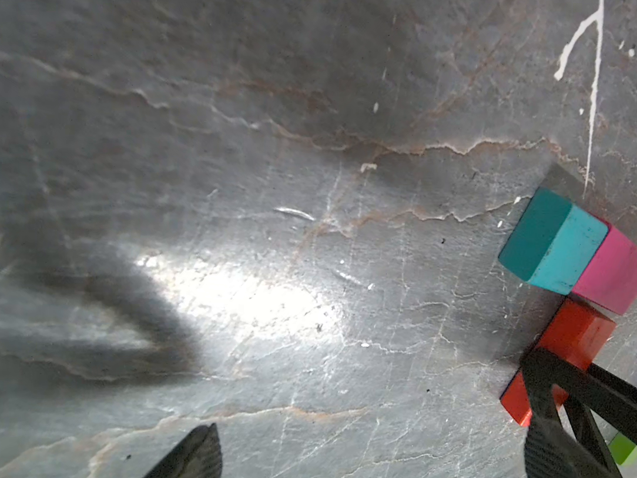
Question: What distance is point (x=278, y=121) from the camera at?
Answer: roughly 8.7cm

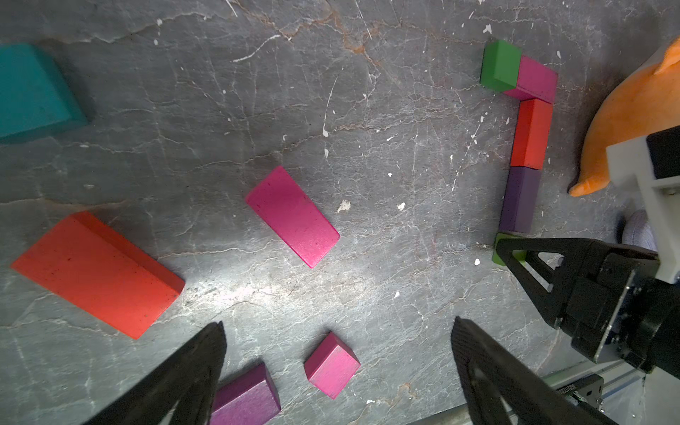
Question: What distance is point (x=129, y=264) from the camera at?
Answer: roughly 11.9cm

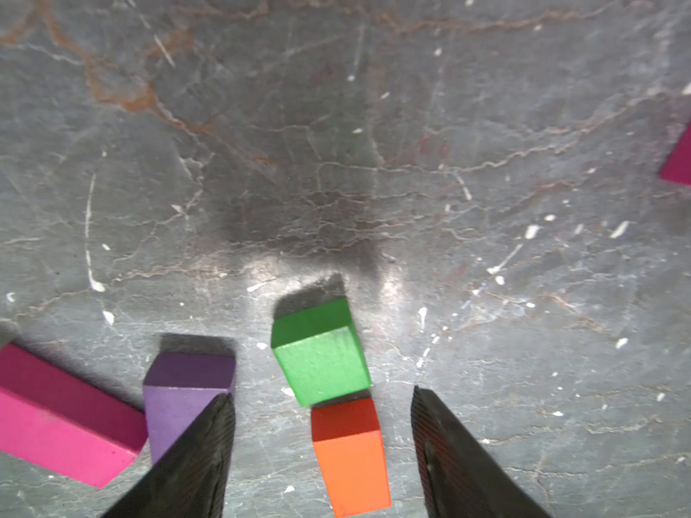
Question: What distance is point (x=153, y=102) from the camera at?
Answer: roughly 7.1cm

